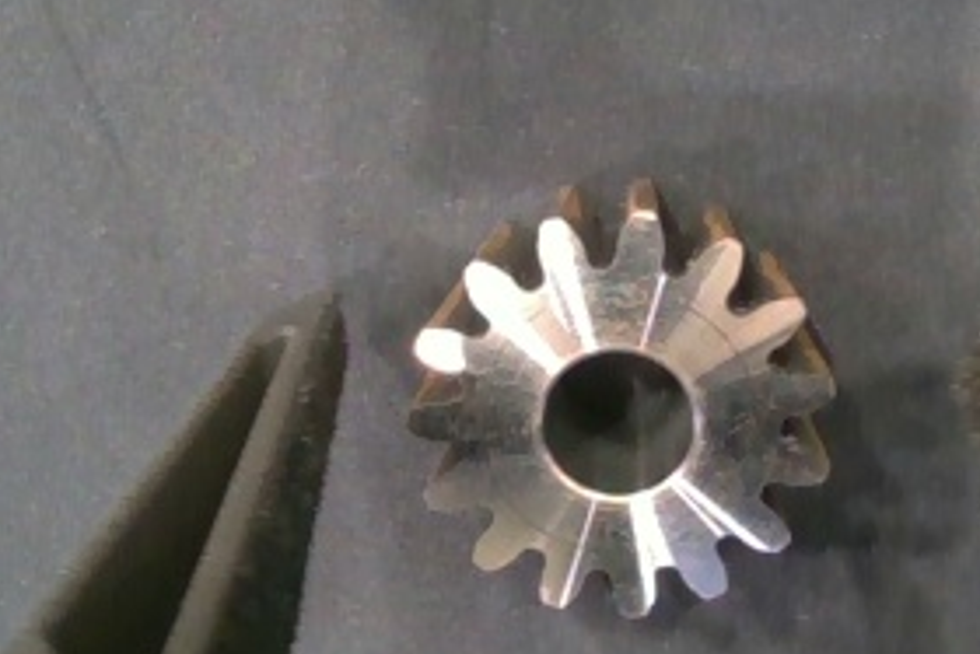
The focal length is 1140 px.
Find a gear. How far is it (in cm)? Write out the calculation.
Pixel: (621, 393)
Endpoints: (478, 509), (786, 279)
Apparent size = √((786 − 478)² + (509 − 279)²) = 384 px
Actual size ≈ 3.9 cm
Distance from the camera = focal length × actual size ÷ apparent size = 1140 × 3.9 ÷ 384 = 11.6 cm
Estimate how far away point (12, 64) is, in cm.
12.8
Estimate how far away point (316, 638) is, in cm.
14.7
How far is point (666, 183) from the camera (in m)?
0.127
